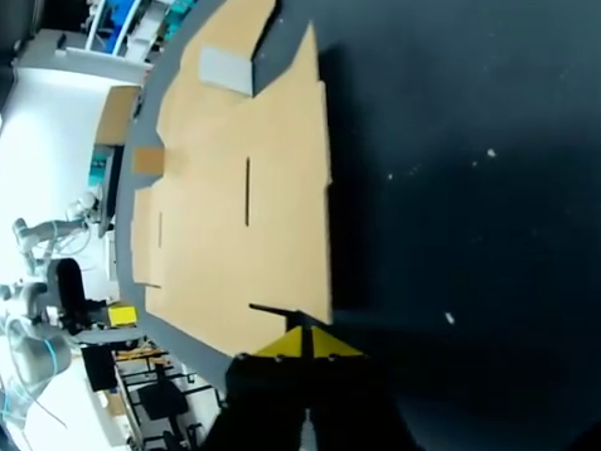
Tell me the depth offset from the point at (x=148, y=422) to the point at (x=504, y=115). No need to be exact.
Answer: -2.06 meters
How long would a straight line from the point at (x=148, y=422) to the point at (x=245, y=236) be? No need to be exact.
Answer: 3.59 meters
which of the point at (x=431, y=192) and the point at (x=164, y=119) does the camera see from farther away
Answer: the point at (x=164, y=119)
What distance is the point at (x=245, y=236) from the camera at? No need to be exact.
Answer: 0.16 meters
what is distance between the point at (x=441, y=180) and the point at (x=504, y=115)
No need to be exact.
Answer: 0.04 meters
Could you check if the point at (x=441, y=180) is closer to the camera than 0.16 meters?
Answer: yep
